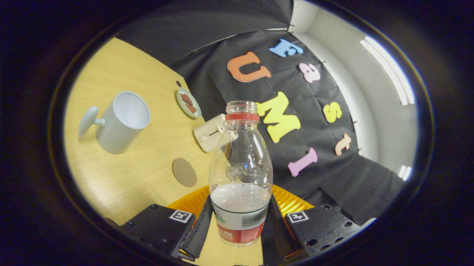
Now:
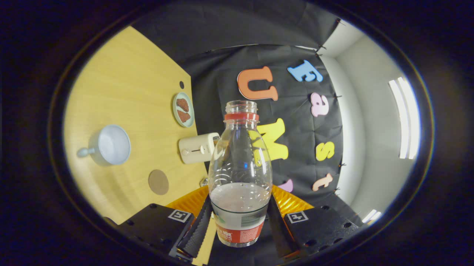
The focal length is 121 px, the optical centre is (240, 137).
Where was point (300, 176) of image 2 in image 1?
[319, 142]
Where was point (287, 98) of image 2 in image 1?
[279, 73]
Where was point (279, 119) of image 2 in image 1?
[279, 93]
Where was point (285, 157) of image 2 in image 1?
[298, 127]
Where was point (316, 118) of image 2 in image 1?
[312, 83]
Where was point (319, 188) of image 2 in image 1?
[341, 151]
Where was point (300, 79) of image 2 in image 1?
[283, 55]
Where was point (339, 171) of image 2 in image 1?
[353, 129]
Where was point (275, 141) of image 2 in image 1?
[283, 113]
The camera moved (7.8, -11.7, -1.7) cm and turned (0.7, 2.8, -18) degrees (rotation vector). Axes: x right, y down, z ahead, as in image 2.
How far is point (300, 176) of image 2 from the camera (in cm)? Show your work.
In image 1: (319, 142)
Lens distortion: too large to triangulate
Depth ~ 97.3 cm
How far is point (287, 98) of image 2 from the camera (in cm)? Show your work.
In image 1: (279, 73)
Lens distortion: too large to triangulate
Depth ~ 88.6 cm
